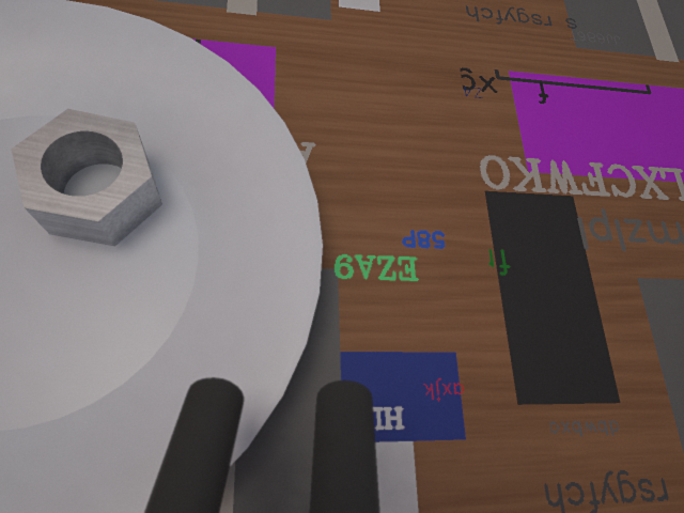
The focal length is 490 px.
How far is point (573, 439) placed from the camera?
0.176 meters

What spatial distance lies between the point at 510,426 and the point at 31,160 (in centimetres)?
18.5

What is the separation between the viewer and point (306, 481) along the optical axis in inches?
6.18

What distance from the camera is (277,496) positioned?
15.4 centimetres

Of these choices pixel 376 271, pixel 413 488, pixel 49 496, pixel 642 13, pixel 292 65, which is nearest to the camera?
pixel 49 496

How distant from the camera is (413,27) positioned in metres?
0.239

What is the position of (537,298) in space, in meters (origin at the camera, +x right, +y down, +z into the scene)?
(0.078, 0.017, 0.195)

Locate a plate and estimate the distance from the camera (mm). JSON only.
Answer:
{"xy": [164, 283], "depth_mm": 169}

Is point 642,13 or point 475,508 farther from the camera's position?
point 642,13

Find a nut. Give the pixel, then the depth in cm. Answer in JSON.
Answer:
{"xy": [78, 152], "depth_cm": 17.1}

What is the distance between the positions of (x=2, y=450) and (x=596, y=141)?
0.858 ft

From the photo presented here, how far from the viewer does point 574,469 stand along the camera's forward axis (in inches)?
6.79

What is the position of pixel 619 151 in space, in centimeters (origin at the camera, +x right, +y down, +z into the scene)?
(13.2, -5.0, 23.1)

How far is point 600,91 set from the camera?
24.4cm

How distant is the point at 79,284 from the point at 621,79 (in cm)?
26.6

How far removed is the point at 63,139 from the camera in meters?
0.162

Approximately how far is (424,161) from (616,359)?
110mm

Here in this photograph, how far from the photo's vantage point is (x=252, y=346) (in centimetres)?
15.5

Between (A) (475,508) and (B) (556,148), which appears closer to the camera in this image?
(A) (475,508)
